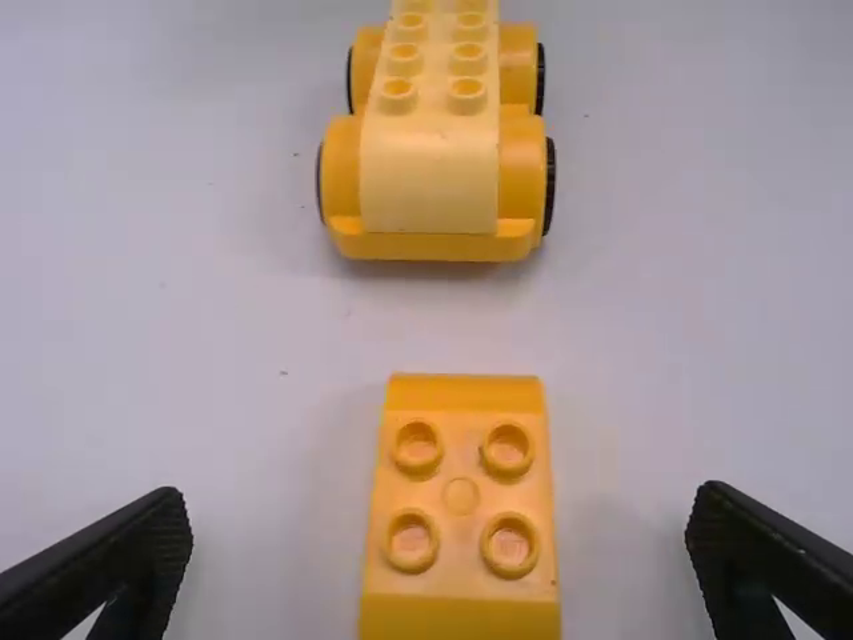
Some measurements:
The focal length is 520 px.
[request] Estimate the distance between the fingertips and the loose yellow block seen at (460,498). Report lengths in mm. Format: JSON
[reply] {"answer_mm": 8}
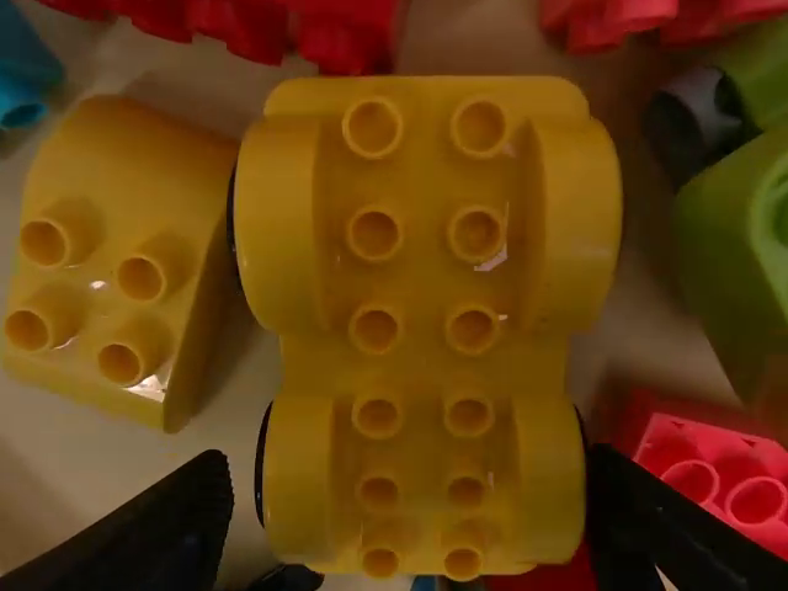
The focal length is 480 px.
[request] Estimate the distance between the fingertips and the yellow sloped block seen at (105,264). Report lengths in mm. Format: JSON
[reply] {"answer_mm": 67}
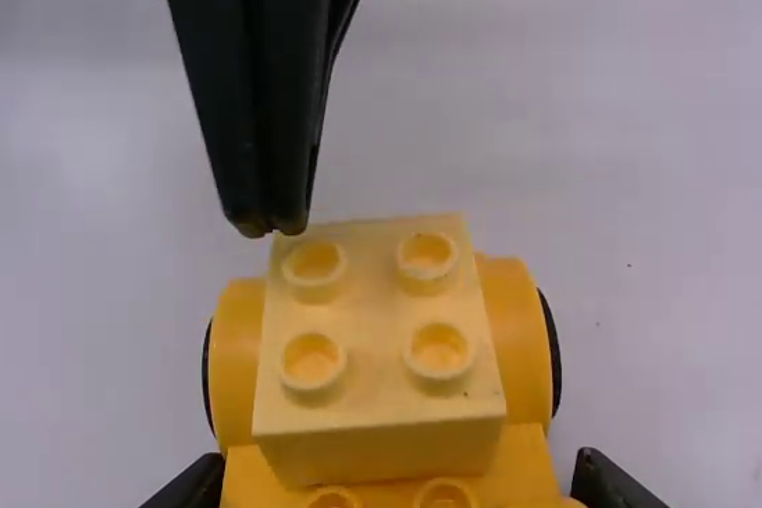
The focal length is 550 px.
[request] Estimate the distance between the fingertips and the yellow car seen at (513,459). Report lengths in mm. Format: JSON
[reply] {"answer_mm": 21}
